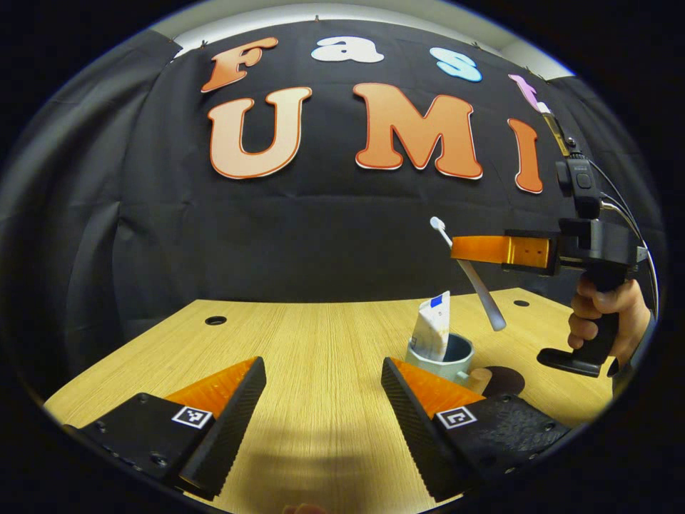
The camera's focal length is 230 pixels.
<question>When you look at this photo, can you tell me which of the two, the spot at 394,429 or the spot at 201,258, is positioned farther away from the camera that took it?</question>
<answer>the spot at 201,258</answer>
<question>depth from camera for the spot at 351,305</question>
<answer>approximately 24.5 in</answer>
<question>how far away is the spot at 131,230 from the camera in this shot</question>
<answer>approximately 18.4 in</answer>
<question>Camera-to-spot at 372,248 range?</question>
<answer>approximately 24.2 in</answer>
